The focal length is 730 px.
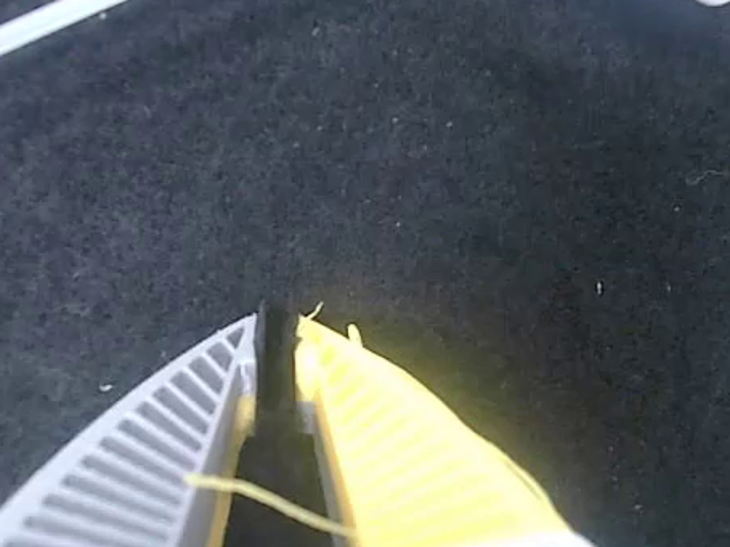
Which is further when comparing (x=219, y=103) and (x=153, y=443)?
(x=219, y=103)

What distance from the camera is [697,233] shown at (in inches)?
5.52

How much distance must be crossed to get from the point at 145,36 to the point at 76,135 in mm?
20

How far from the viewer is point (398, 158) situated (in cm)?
12.9

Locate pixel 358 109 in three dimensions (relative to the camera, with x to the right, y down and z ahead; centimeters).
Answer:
(-0.1, -2.9, 12.7)

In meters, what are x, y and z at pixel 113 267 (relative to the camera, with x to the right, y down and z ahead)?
(-0.042, -0.001, 0.121)

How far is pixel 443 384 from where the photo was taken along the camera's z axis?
0.134 meters

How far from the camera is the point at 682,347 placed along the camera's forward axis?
14.2cm

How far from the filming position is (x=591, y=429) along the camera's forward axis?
140 mm

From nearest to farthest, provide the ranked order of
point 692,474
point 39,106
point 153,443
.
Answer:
point 153,443
point 39,106
point 692,474

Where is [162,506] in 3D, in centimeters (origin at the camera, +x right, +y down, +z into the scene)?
(-2.4, 2.7, 8.6)

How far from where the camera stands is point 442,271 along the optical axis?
0.433ft

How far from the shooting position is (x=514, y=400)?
136 mm

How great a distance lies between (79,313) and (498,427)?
77 millimetres

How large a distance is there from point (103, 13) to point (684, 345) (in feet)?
0.395

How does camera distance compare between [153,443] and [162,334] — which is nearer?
[153,443]

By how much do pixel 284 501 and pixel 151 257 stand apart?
0.155 feet

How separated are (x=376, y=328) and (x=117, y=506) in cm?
5.7

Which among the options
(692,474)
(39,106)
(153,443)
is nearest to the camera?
(153,443)

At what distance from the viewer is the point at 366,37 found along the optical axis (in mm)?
126

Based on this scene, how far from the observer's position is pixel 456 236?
13.2 cm

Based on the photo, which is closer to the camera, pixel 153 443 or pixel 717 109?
pixel 153 443

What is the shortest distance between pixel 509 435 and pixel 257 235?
2.33 inches
